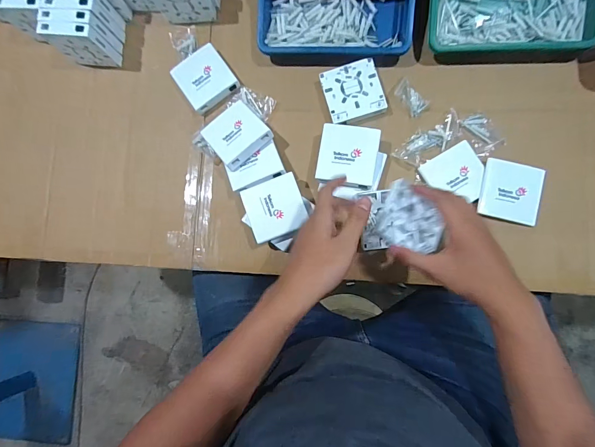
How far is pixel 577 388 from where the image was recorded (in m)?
0.343

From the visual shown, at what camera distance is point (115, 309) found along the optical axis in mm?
1307

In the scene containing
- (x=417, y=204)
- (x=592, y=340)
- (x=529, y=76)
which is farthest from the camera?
(x=592, y=340)

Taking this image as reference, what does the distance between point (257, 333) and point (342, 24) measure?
486mm

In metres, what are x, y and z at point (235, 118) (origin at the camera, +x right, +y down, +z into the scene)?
(-0.096, -0.164, 0.521)

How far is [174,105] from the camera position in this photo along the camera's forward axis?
1.900 ft

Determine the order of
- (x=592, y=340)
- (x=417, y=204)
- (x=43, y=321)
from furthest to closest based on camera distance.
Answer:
(x=43, y=321) → (x=592, y=340) → (x=417, y=204)

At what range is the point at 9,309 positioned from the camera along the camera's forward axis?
133.5 cm

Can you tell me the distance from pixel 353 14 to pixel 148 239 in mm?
498

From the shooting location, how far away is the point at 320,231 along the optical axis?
0.373m

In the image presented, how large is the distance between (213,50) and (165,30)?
0.112 m

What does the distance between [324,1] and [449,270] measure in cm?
45.8

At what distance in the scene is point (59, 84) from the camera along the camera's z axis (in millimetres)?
606

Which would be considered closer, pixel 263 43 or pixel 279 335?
pixel 279 335

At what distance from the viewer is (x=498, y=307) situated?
35.9 cm

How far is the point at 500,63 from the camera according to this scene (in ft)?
1.730

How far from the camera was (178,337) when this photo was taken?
1.265m

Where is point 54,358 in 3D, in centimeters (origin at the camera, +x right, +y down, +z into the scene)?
(-93.8, 52.3, 129.3)

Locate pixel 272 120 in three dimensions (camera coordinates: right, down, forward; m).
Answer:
(-0.042, -0.170, 0.552)

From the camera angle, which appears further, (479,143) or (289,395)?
(479,143)

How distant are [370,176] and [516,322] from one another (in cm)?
25.3

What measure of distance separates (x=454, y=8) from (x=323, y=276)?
18.50 inches

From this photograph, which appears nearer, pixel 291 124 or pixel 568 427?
pixel 568 427
